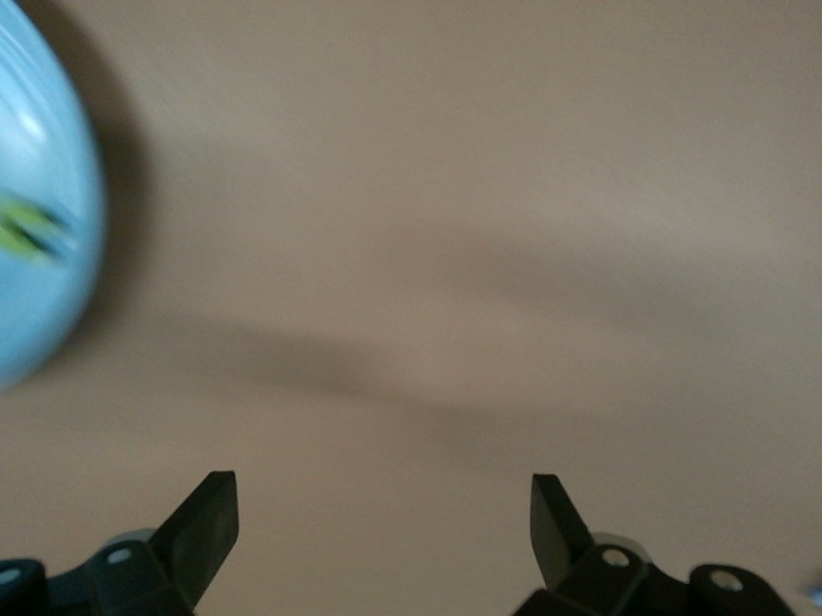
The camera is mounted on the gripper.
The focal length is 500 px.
Compared with the jaws, the blue plate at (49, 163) is off to the left.
Ignoring sideways offset, the blue plate is ahead of the fingertips along the gripper's pointing direction by 6.1 cm.
